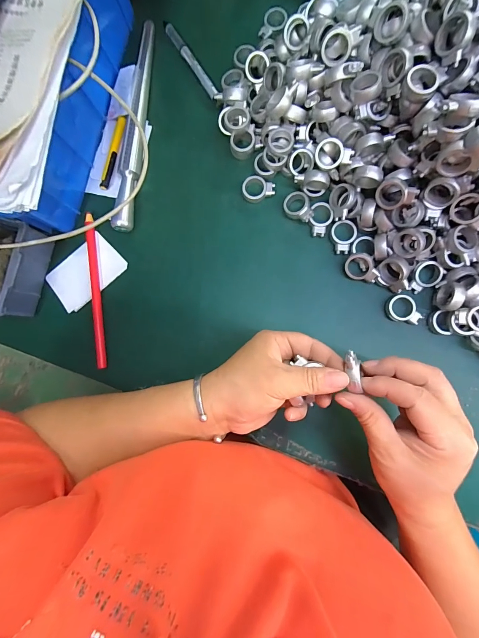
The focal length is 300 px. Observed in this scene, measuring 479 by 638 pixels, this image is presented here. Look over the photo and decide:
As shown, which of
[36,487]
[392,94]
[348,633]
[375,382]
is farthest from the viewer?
[392,94]

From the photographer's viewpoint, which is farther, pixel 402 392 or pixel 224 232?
pixel 224 232

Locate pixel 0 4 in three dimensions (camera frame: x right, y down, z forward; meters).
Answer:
(-0.194, -0.255, 0.245)

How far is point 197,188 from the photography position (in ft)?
1.09

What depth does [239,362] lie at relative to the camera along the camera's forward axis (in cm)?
23.7

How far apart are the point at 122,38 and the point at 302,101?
220 mm

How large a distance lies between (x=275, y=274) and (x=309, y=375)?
0.13m

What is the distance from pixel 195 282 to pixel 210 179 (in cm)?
11.4

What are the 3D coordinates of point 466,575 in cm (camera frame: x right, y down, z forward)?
(16.1, 18.2, 21.5)

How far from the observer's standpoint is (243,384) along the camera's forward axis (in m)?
0.22

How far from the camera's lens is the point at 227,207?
0.33 metres

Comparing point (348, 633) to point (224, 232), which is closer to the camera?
point (348, 633)

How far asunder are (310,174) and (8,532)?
0.33 meters

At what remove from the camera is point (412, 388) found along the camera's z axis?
0.21 meters

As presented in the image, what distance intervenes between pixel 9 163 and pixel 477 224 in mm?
382

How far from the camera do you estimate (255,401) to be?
0.22m

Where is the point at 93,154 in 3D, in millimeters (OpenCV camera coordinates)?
(-162, -183, 336)

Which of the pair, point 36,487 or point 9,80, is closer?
point 36,487

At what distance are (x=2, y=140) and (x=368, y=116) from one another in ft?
0.97

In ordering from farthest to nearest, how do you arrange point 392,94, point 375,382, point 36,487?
point 392,94 > point 375,382 > point 36,487

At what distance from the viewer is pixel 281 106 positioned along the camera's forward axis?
11.00 inches

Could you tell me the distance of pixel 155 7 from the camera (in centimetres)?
34.4

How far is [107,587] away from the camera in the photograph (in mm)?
124
